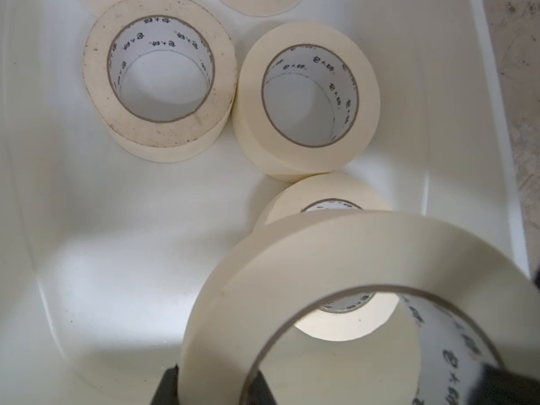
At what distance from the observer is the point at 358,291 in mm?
83

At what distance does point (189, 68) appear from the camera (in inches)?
10.22

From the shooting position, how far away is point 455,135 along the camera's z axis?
0.242 meters

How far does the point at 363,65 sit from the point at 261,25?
3.90 inches

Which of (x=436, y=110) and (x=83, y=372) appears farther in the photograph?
(x=436, y=110)

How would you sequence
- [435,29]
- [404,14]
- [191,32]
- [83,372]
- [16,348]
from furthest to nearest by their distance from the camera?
[404,14] > [435,29] > [191,32] > [83,372] > [16,348]

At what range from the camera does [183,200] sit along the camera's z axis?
23.9 cm

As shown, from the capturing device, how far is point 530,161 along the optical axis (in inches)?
13.86

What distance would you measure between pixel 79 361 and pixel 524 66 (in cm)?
49.8

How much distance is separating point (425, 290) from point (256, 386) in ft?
0.172

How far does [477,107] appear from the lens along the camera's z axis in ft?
0.748

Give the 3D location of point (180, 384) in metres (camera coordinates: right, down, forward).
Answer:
(-0.024, 0.045, 0.071)

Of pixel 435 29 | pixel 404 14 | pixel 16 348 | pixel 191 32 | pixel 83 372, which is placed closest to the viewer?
pixel 16 348

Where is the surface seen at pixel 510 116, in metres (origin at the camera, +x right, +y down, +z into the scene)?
(0.236, -0.079, 0.354)

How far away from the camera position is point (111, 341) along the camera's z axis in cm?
20.4

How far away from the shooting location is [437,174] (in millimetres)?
254

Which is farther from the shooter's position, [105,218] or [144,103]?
[144,103]

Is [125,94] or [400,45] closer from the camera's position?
[125,94]

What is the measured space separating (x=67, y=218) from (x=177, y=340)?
127mm

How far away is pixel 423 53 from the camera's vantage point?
261mm

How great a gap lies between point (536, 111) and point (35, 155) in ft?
1.555

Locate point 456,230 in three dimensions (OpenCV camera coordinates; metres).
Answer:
(0.047, 0.007, 0.088)

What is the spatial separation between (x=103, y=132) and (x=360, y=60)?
0.721ft
